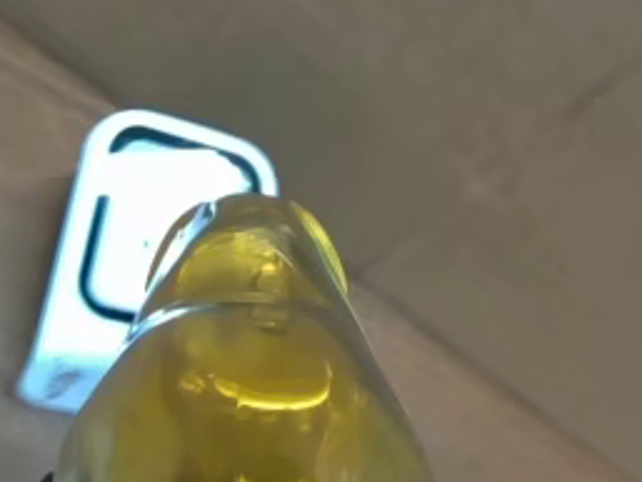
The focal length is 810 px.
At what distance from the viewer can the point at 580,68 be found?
0.33 meters

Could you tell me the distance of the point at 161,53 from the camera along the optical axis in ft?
1.37

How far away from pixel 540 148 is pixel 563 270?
0.07 m

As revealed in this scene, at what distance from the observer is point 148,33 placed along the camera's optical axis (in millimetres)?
411

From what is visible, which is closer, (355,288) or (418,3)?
(418,3)

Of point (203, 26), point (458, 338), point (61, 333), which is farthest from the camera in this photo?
point (458, 338)

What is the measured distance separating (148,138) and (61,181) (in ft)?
0.32

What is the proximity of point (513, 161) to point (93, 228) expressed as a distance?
0.19 metres

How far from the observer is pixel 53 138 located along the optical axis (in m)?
0.42

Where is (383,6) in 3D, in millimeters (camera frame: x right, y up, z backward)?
(26, 101, -346)

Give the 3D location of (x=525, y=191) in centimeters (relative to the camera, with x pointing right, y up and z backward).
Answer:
(9.5, 2.4, -38.5)

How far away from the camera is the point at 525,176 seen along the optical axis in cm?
37.8

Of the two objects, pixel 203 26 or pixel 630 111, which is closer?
pixel 630 111

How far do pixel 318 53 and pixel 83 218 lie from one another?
0.436 ft

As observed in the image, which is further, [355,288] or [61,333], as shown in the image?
[355,288]

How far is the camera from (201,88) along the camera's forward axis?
16.64 inches

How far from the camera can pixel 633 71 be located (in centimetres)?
32.3

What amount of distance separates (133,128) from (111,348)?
94mm

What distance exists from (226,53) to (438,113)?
110mm

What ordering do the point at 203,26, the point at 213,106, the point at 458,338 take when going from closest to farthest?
the point at 203,26 → the point at 213,106 → the point at 458,338

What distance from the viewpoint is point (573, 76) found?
334 mm

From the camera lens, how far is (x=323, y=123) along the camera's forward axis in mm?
405

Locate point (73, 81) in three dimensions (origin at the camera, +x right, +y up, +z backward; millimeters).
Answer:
(-141, 91, -447)
